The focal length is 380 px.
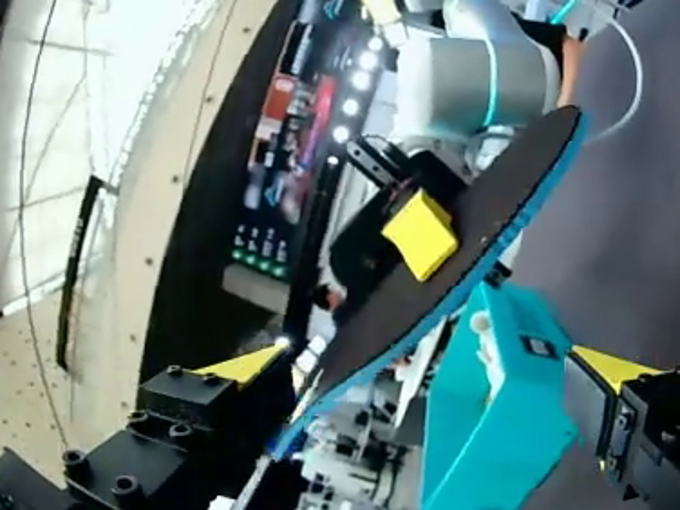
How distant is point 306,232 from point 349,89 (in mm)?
2321

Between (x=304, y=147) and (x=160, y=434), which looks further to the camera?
(x=304, y=147)

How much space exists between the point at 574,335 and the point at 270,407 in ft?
1.82

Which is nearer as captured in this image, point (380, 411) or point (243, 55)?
point (243, 55)

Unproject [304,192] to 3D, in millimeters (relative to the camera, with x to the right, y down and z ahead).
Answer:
(-565, -955, 5933)

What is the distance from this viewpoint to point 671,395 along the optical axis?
0.172ft

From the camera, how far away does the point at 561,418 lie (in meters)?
0.39

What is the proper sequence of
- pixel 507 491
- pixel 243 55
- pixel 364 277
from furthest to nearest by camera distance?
pixel 243 55
pixel 507 491
pixel 364 277

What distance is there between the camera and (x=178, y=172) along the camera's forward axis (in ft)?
17.54

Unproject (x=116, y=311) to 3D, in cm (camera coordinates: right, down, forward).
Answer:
(-374.8, 102.2, 552.8)

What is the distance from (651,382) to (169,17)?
228.65 inches

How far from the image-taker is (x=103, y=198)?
16.602ft

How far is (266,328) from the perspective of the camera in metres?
6.45

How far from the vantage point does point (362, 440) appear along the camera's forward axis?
548.6 centimetres

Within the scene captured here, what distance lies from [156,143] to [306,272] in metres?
3.12

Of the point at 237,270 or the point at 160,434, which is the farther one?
the point at 237,270

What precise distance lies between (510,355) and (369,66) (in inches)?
228.26

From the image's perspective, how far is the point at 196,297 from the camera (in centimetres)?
623.9

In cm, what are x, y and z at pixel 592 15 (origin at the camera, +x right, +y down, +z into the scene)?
(227.9, -226.0, 249.1)

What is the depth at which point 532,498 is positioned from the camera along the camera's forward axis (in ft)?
1.41

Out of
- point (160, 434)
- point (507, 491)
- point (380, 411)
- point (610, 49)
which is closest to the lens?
point (160, 434)

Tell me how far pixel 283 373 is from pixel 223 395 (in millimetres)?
28

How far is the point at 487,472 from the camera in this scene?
1.425 feet
